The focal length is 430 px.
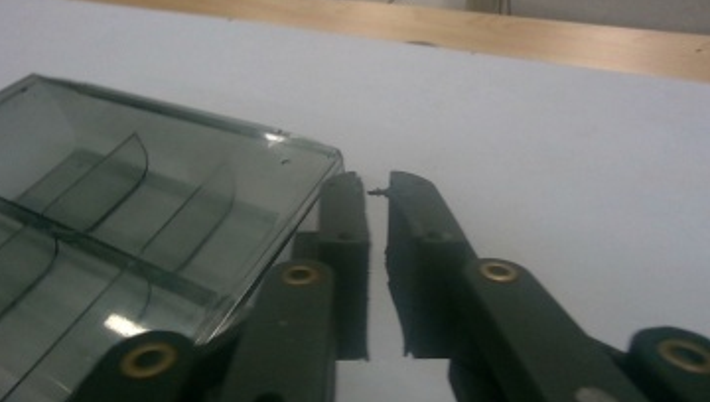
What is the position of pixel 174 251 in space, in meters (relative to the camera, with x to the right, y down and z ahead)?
(-0.084, 0.023, 0.197)

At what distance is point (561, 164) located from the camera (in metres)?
0.216

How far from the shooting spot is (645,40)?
314 mm

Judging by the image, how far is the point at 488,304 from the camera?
0.209 ft

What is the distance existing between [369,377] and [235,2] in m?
0.398

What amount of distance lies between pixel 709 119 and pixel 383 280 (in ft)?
0.641

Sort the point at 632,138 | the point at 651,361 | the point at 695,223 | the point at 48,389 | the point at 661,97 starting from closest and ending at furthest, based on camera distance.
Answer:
1. the point at 651,361
2. the point at 48,389
3. the point at 695,223
4. the point at 632,138
5. the point at 661,97

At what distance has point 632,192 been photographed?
200 mm

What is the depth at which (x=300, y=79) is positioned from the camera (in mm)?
288

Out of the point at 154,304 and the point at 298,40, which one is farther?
the point at 298,40

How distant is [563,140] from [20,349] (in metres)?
0.267

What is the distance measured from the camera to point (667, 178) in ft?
0.669

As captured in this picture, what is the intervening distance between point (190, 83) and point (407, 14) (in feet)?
0.649

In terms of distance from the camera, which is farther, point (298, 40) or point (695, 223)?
point (298, 40)

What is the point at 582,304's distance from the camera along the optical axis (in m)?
0.164

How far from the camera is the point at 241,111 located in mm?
269

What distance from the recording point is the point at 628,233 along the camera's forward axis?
0.185 m

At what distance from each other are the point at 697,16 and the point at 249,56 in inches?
56.97

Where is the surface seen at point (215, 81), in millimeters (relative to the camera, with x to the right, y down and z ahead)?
(-97, -83, 296)

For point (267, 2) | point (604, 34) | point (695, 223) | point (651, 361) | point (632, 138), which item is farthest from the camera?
point (267, 2)

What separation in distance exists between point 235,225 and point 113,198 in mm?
75

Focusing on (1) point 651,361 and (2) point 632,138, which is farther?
(2) point 632,138

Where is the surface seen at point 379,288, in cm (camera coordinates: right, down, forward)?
(1.0, 3.6, 17.6)
